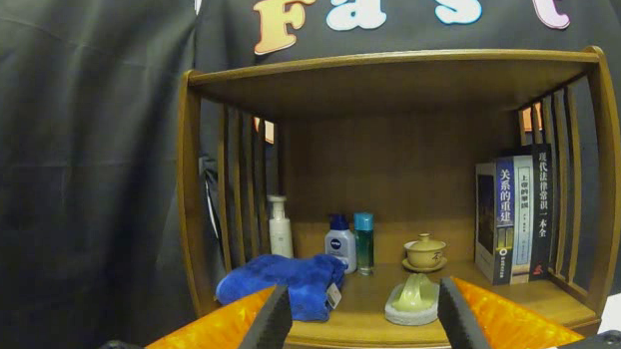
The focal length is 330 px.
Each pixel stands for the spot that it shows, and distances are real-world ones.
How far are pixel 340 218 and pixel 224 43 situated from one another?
3.603ft

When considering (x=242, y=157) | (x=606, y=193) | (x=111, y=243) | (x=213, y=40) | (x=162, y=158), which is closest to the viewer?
(x=606, y=193)

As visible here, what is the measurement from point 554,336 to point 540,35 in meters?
1.372

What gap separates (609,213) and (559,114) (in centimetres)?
23.0

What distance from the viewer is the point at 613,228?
0.824ft

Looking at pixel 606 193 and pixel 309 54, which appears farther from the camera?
pixel 309 54

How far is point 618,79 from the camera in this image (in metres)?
0.814

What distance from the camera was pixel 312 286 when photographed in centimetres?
43.8

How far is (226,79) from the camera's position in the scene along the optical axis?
415 mm

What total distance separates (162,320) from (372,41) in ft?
4.659

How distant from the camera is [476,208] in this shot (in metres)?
0.604

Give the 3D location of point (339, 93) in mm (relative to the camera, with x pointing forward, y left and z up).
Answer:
(497, -44, 146)

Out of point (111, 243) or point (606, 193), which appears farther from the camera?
point (111, 243)

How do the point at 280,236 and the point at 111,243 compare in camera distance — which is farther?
the point at 111,243

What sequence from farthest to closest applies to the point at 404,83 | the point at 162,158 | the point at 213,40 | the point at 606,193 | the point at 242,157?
1. the point at 213,40
2. the point at 162,158
3. the point at 242,157
4. the point at 404,83
5. the point at 606,193

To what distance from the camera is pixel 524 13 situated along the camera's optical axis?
95.4 cm

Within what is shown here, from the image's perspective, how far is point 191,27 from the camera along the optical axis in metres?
1.323

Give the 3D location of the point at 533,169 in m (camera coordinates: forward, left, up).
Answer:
(0.441, -0.358, 0.005)

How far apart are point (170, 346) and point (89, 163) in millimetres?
949

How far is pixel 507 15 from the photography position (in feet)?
3.204

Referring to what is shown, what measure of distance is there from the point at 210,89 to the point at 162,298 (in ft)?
3.125

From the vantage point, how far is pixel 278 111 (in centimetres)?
62.0

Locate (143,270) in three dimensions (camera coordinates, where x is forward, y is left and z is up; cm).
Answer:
(96.1, 57.7, -37.4)
